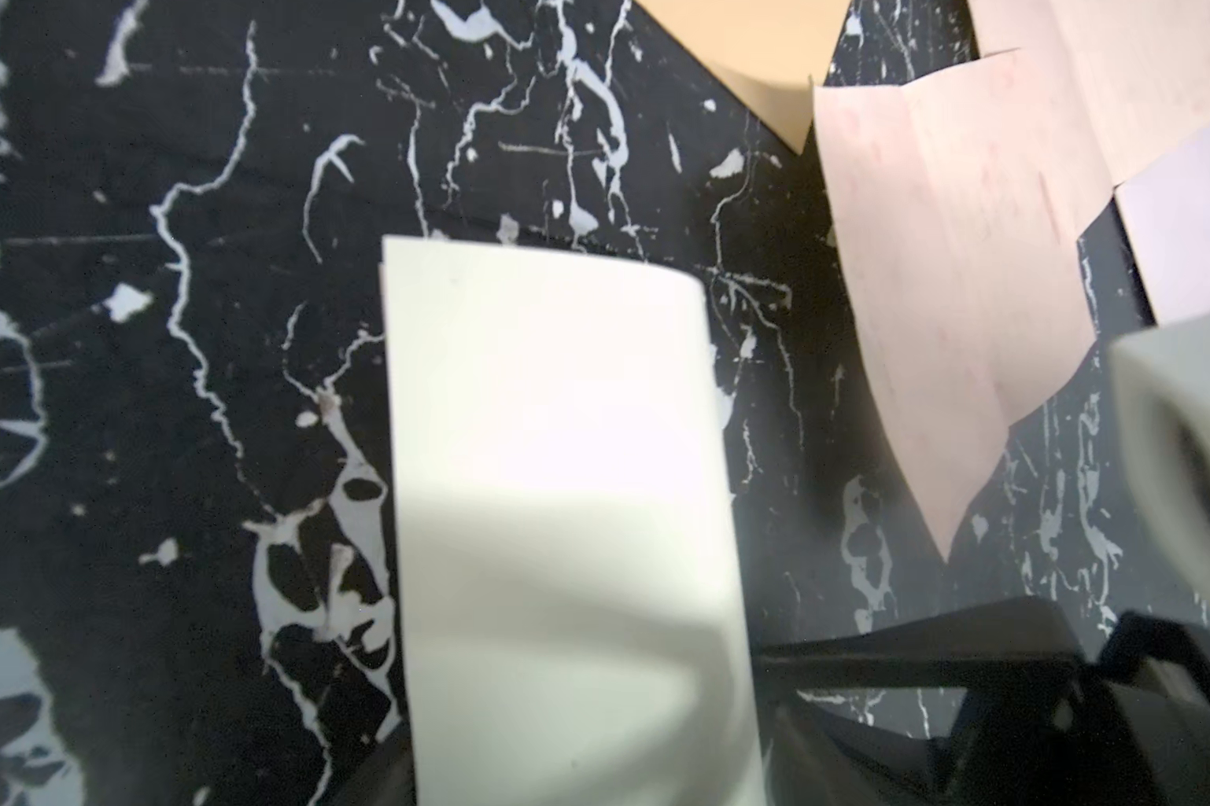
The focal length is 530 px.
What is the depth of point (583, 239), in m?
0.14
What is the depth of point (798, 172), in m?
0.18
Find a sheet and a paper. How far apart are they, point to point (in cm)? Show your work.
Sheet: pixel (962, 260), depth ≈ 21.7 cm
Paper: pixel (762, 27), depth ≈ 17.3 cm
Difference across the image ≈ 11.2 cm
Depth difference = 21.7 - 17.3 = 4.4 cm
Distance = √(difference across the image² + depth difference²) = √(11.2² + 4.4²) = 12.0 cm
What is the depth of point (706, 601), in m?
0.12
